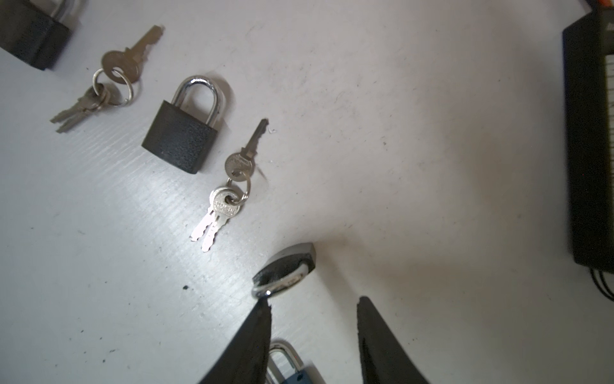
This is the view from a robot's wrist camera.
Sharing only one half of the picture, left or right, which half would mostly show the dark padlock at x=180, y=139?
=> left
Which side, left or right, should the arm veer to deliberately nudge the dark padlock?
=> left
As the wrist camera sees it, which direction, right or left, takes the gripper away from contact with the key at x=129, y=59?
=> right
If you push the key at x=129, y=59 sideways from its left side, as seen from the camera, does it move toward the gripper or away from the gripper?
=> toward the gripper
